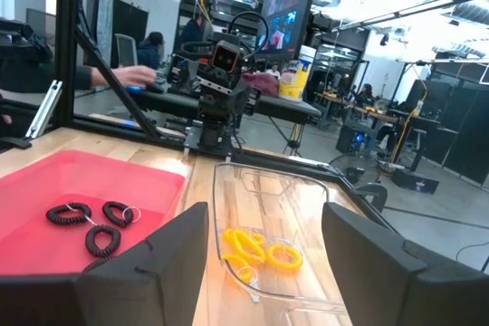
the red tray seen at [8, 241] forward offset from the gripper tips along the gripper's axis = 17.5 cm
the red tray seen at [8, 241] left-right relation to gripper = left
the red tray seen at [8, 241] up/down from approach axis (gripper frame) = down by 13.7 cm
